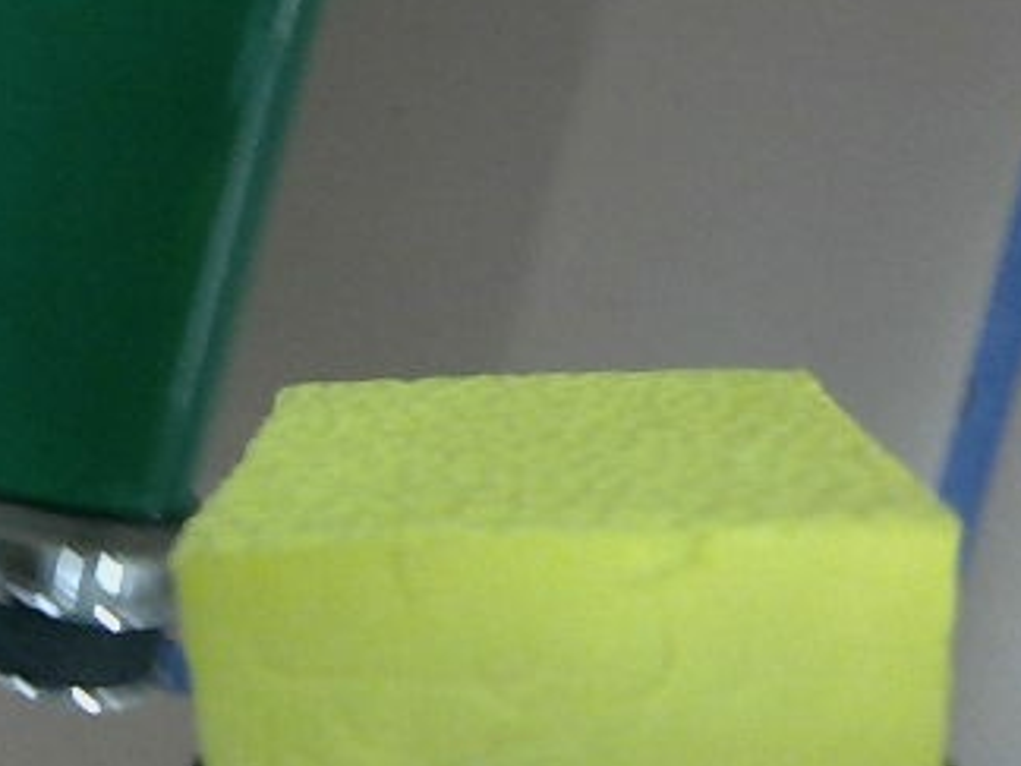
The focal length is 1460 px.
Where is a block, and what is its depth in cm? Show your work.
Position in the image: (571, 657)
Opposite edges: (190, 657), (946, 657)
Span in pixels = 946 - 190 = 756 px
Physical span ≈ 5.4 cm
Depth = focal length * physical span / span in pixels = 1460 * 5.4 / 756 = 10.4 cm
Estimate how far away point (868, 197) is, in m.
0.281
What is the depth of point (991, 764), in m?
0.290
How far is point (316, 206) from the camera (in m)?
0.277
